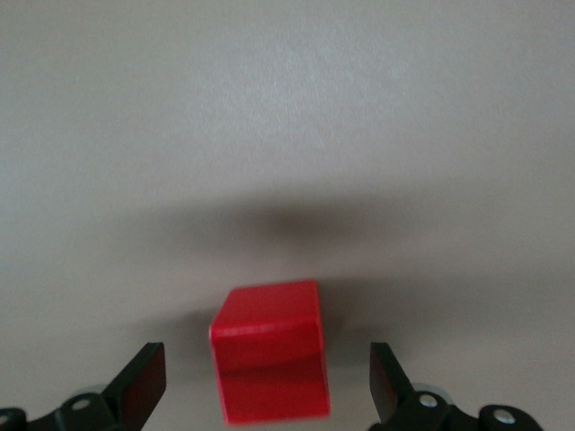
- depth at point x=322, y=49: 17cm.
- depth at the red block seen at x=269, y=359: 15cm.
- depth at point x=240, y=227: 19cm.
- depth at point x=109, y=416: 10cm.
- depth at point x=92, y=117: 18cm.
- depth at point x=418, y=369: 20cm.
